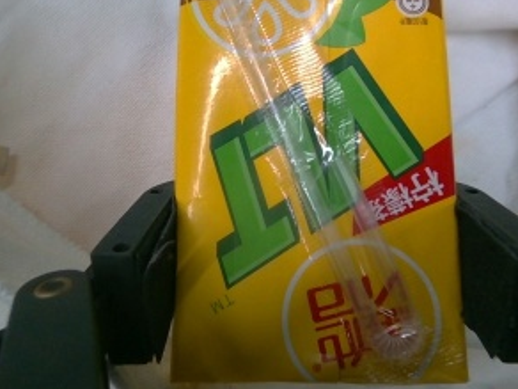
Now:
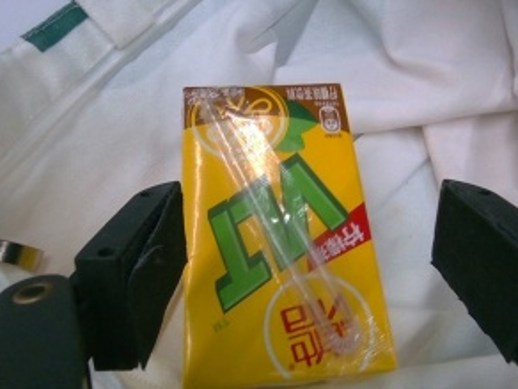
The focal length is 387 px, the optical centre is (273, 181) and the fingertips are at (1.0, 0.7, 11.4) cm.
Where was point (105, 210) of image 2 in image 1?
[91, 105]
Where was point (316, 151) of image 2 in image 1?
[383, 48]
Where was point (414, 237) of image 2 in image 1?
[480, 180]
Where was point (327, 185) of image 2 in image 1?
[395, 105]
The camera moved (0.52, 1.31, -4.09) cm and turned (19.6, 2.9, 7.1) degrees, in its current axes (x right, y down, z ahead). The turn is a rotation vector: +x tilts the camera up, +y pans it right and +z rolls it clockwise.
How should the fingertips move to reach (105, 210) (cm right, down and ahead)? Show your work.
In image 1: (91, 105)
Lens distortion: small
Corrected for the turn = (91, 105) rotated by (-19.6, -2.9, -7.1) degrees = (66, 263)
Shift in y = 263 - 210 = 53 px
Pixels from centre = 263 - 181 = 82 px
Depth = (focal length × move down - pixels from centre × move ahead) / shift = (387 × 1.31 - 82 × (-4.09)) / 53 = (506.97 - (-335.38)) / 53 = 842.35 / 53 = 15.9 cm
Right of the camera = (x - centre x) × depth / focal length = (105 - 273) × 15.9 / 387 = -6.9 cm
Down from the camera = (y - centre y) × depth / focal length = (210 - 181) × 15.9 / 387 = 1.2 cm
Offset = (right, down, depth) - fingertips = (-6.9, 1.2, 15.9) - (1.0, 0.7, 11.4) = (-7.9, 0.5, 4.5) cm
Is that point where the fingertips would close? no
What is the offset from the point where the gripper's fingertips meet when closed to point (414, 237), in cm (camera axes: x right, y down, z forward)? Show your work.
In image 1: (480, 180)
Lens distortion: small
Corrected for the turn = (480, 180) rotated by (-19.6, -2.9, -7.1) degrees = (471, 290)
Shift in x = 471 - 414 = 57 px
Pixels from centre = 471 - 273 = 198 px
Depth = (focal length × move right - pixels from centre × move ahead) / shift = (387 × 0.52 - 198 × (-4.09)) / 57 = (201.24 - (-809.82)) / 57 = 1011.06 / 57 = 17.7 cm
Right of the camera = (x - centre x) × depth / focal length = (414 - 273) × 17.7 / 387 = 6.4 cm
Down from the camera = (y - centre y) × depth / focal length = (237 - 181) × 17.7 / 387 = 2.6 cm
Offset = (right, down, depth) - fingertips = (6.4, 2.6, 17.7) - (1.0, 0.7, 11.4) = (5.4, 1.9, 6.3) cm
Is that point where the fingertips would close? no
